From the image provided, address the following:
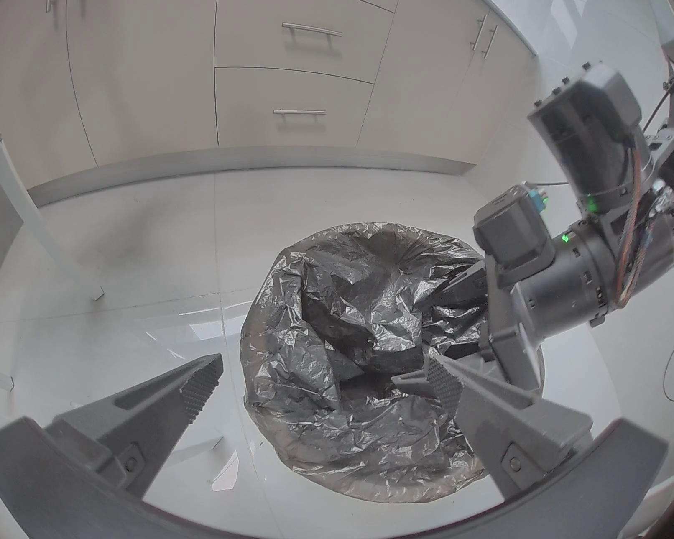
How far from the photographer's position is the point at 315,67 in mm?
421

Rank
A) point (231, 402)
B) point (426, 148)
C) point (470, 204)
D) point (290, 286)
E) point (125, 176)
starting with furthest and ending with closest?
point (470, 204), point (426, 148), point (125, 176), point (231, 402), point (290, 286)

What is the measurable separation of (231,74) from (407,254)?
1.883 feet

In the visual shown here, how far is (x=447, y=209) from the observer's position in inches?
31.99

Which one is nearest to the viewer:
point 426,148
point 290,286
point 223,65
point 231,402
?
point 290,286

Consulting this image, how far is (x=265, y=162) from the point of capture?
66.2 cm

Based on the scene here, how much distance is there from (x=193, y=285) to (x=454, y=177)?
1293 mm

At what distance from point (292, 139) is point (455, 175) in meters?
0.97

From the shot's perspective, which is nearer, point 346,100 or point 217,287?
point 217,287

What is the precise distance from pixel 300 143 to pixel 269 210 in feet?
0.81

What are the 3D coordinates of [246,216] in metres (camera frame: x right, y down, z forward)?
(-0.241, -0.138, 0.532)

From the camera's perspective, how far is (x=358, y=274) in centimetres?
19.8

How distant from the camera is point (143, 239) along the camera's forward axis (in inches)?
16.07

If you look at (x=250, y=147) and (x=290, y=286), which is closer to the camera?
(x=290, y=286)

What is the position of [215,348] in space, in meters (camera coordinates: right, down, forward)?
(-0.211, 0.143, 0.338)

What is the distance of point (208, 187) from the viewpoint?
565mm

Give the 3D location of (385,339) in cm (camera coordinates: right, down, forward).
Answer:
(4.3, 6.2, 18.6)

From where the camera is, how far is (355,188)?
73.0 cm

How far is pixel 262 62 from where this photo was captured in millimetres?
367

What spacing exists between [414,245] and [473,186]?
3.858 ft

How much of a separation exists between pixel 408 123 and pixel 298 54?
0.46 metres

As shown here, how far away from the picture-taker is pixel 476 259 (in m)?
0.20

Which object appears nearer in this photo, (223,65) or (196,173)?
(223,65)
